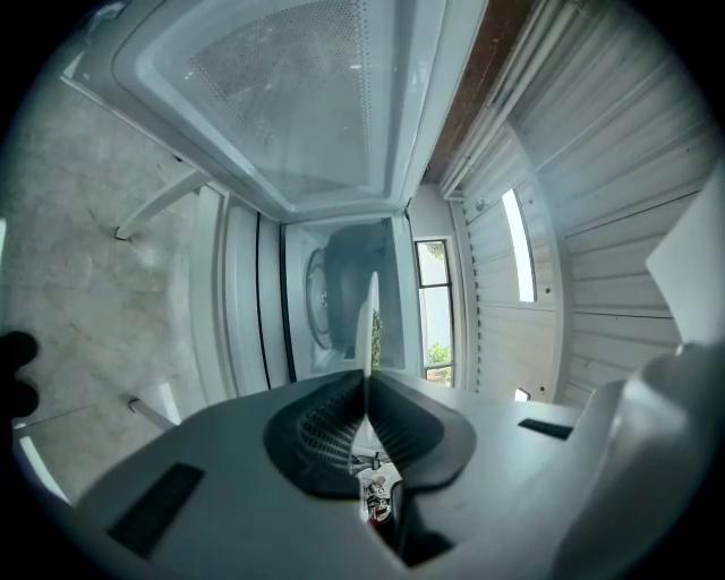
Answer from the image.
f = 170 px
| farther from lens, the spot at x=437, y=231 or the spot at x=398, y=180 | the spot at x=437, y=231 |
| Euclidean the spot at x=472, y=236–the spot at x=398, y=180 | 2917 mm |
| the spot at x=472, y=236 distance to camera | 2419 mm |
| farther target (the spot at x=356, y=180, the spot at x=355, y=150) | the spot at x=356, y=180 |
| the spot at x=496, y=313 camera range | 2005 mm |
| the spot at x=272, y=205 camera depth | 200 mm |
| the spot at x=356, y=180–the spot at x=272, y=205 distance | 116 mm |
